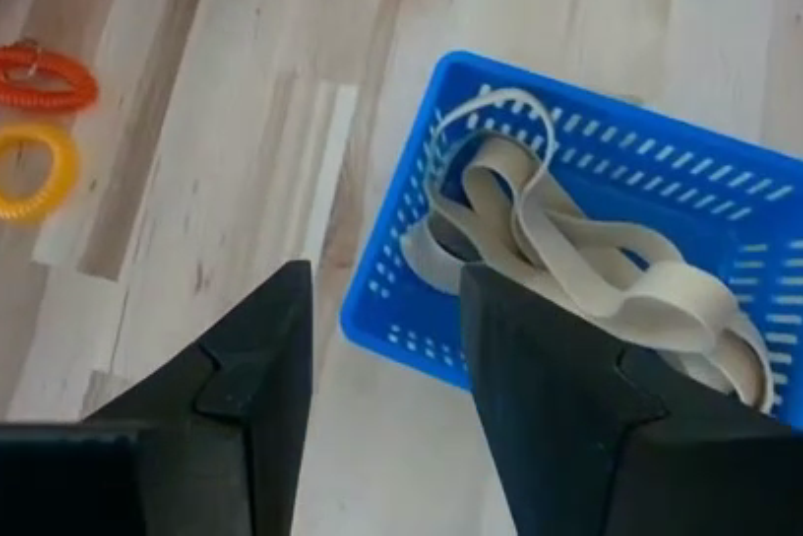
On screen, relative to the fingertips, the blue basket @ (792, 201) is higher.
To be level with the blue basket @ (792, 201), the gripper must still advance 12 cm.
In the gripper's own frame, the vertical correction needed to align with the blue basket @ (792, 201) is 3 cm down.
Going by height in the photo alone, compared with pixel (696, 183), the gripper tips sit lower.
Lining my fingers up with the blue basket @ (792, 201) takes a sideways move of 16 cm to the right.
